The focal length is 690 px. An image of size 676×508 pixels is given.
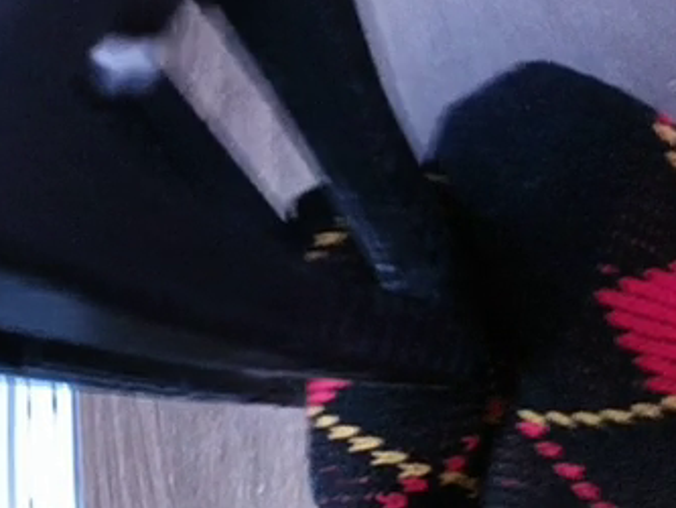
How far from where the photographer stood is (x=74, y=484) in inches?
8.34

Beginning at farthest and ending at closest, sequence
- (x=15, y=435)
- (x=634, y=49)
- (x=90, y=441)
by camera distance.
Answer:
(x=15, y=435), (x=90, y=441), (x=634, y=49)

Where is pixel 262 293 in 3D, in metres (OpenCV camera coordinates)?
(-0.007, 0.004, 0.061)

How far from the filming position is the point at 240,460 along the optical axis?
0.15 metres

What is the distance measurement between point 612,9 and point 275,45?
0.196 ft

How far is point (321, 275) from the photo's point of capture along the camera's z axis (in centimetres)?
6.9

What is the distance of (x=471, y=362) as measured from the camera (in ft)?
0.29

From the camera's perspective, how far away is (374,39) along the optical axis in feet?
0.48

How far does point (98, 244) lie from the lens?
4.7 centimetres

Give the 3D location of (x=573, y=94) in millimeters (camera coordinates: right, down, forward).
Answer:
(33, -22, 90)

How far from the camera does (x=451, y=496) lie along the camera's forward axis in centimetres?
8.7

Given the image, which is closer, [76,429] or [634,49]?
[634,49]

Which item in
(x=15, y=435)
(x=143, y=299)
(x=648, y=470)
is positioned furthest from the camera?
(x=15, y=435)

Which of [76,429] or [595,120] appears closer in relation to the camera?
[595,120]

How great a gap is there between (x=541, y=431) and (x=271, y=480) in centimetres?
7.2

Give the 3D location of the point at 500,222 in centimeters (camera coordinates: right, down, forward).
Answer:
(2.2, -0.4, 9.3)

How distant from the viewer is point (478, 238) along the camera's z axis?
96mm

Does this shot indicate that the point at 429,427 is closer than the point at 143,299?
No

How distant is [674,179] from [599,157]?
0.42 inches

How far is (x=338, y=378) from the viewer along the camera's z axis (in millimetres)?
74
